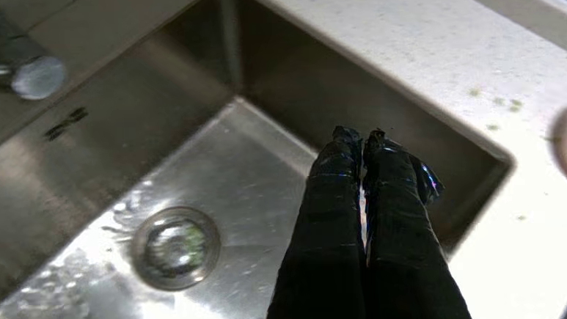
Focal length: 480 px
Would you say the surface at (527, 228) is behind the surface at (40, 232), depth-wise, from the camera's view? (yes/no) No
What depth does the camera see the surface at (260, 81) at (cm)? Approximately 68 cm
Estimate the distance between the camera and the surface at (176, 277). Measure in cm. Approximately 63 cm
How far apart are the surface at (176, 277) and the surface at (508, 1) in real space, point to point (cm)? Approximately 52 cm
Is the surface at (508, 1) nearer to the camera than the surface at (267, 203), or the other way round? The surface at (508, 1)
